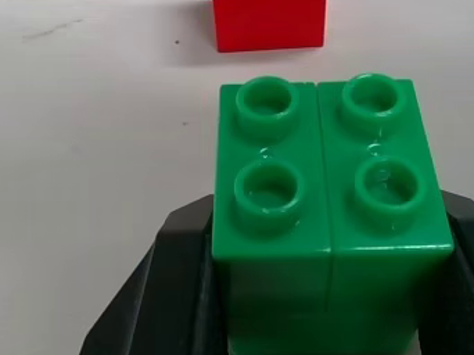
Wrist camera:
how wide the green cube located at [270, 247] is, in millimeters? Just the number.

16

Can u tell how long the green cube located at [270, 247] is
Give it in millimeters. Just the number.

38

